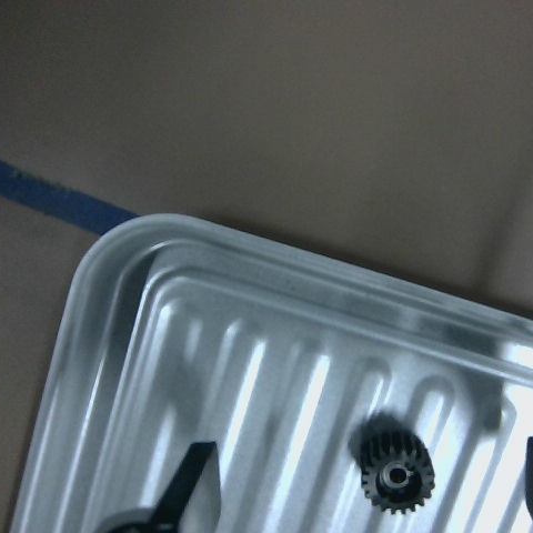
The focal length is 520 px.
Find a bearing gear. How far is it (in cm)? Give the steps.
Pixel: (396, 465)
Opposite edges: (362, 475), (432, 469)
Size in pixels = sqrt((432 - 362)^2 + (475 - 469)^2) = 70 px
Physical size: about 2.0 cm
Depth = focal length * physical size / size in pixels = 520 * 2.0 / 70 = 14.9 cm
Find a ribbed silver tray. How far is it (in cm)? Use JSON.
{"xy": [207, 332], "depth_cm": 15.5}
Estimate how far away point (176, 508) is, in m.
0.113
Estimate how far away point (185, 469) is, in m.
0.129
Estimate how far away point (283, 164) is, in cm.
15.1
